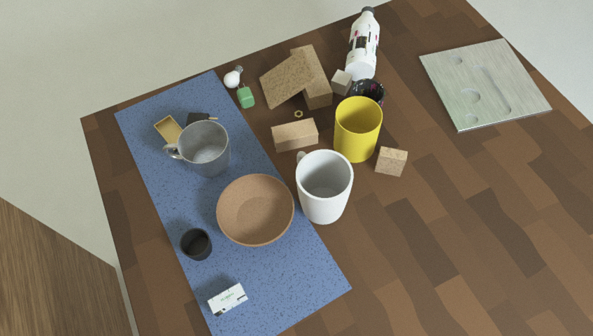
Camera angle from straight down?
Around 29 deg

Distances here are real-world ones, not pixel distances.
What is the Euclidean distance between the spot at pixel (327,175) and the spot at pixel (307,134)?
Around 9.9 centimetres

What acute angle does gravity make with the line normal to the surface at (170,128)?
Around 0 deg

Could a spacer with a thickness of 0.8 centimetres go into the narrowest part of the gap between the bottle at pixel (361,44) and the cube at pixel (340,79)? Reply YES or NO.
NO

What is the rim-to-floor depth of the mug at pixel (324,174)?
Around 11.6 centimetres

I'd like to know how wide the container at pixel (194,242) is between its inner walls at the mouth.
Around 4.5 centimetres

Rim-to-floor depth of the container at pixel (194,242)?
Around 2.9 centimetres

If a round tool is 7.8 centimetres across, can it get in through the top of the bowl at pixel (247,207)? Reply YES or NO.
YES

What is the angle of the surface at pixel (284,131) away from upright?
Around 90 deg

